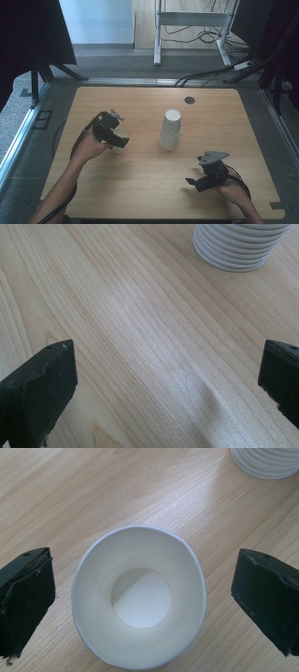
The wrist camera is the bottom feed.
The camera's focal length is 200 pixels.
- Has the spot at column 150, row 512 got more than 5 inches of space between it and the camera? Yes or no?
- Yes.
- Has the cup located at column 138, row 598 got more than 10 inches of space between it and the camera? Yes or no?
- No.
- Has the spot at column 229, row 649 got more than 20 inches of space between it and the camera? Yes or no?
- No.
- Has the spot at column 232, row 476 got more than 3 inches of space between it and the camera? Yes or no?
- Yes.
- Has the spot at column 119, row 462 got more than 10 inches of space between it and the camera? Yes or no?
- No.
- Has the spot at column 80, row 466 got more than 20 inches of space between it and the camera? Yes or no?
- No.
